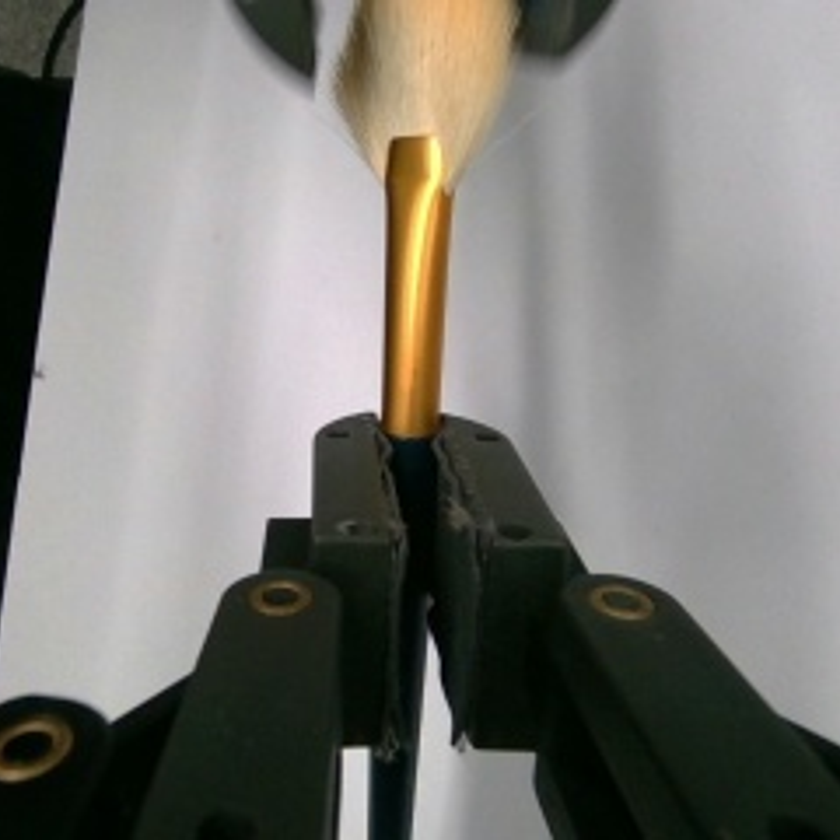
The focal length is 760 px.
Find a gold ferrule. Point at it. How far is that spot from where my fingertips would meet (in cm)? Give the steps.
Where the fingertips would meet: at (388, 464), depth ≈ 11.2 cm
Gold ferrule: at (418, 201), depth ≈ 8.8 cm
Ahead = object depth - fingertip depth = 8.8 - 11.2 = -2.4 cm
Right of the fingertips ≈ 0.2 cm
Down from the fingertips ≈ -3.2 cm
Straight-line distance = √(ahead² + right² + down²) = √((-2.4)² + 0.2² + (-3.2)²) = 4.0 cm
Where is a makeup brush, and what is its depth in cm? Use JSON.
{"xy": [428, 47], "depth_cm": 8.1}
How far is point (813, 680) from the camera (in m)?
0.169
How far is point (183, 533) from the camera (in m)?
0.183
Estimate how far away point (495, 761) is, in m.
0.166
